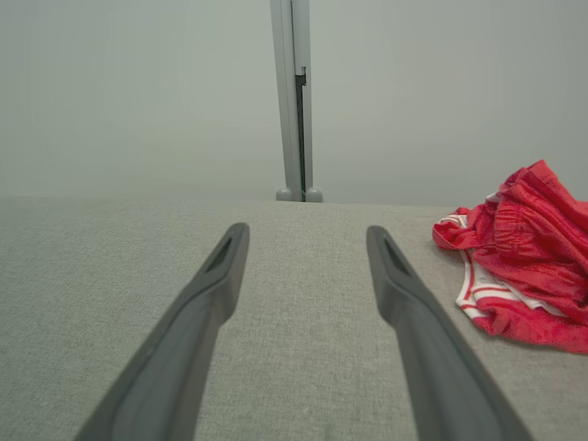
What depth would a depth sensor at the camera report for the garment at (563, 288)? (in millimetres) Return JSON.
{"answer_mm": 191}
Please give distance of the spot at (392, 144) from the garment at (563, 288). (in millimetres) Return JSON.
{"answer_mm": 463}
distance camera the spot at (82, 324)
(in millimetres) Return JSON.
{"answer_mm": 237}
